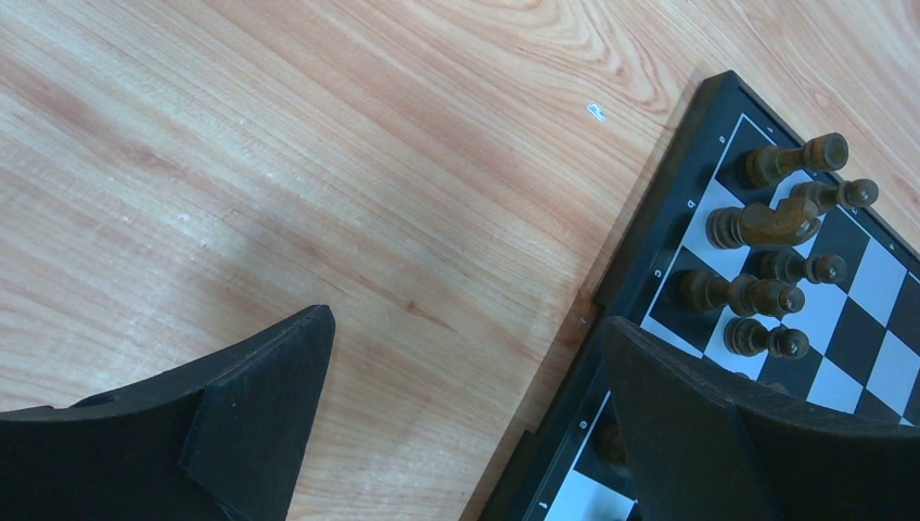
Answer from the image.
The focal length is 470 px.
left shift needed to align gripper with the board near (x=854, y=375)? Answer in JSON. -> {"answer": false}
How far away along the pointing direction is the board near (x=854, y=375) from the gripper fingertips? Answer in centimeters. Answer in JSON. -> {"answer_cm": 2.1}
